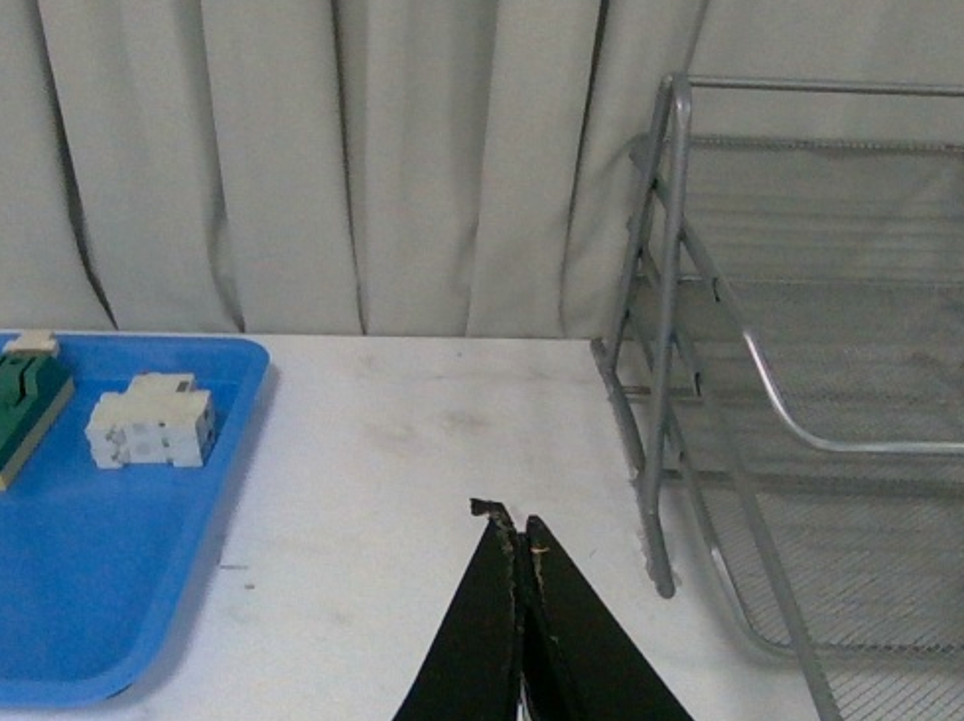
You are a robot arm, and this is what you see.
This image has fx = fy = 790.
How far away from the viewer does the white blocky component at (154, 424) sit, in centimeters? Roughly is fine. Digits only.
54
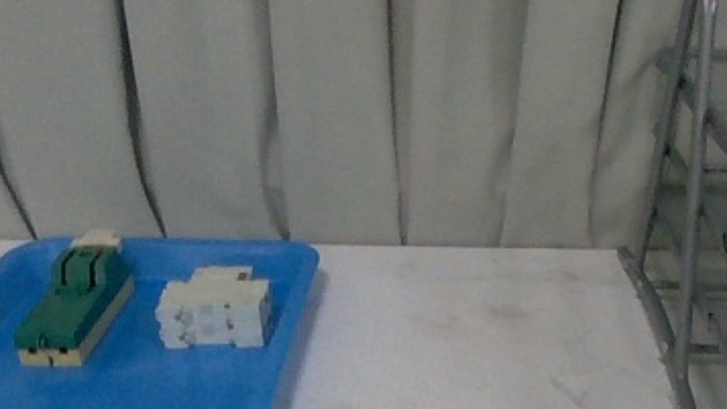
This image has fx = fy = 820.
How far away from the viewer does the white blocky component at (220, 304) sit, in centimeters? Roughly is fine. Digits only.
60
